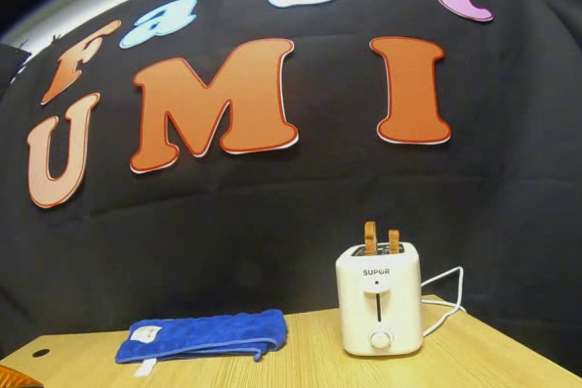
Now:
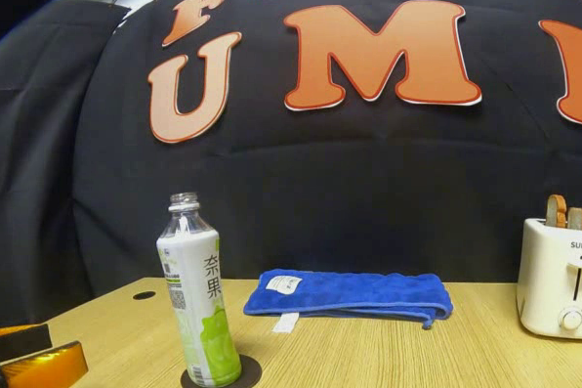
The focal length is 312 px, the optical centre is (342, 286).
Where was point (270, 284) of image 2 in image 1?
[135, 335]
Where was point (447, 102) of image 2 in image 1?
[266, 147]
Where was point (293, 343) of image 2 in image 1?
[148, 384]
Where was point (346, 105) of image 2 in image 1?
[180, 162]
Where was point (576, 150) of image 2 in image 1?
[401, 171]
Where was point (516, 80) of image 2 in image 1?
[337, 111]
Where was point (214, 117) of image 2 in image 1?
[77, 182]
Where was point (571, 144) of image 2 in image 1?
[395, 165]
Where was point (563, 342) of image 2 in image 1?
[382, 359]
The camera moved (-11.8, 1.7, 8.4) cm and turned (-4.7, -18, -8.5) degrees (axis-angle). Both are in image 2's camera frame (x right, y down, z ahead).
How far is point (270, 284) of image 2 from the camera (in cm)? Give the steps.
Same point in image 1: (135, 335)
Lens distortion: too large to triangulate
Estimated depth ~ 57.5 cm
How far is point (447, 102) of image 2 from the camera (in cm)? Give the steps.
Same point in image 1: (266, 147)
Lens distortion: too large to triangulate
Estimated depth ~ 47.1 cm
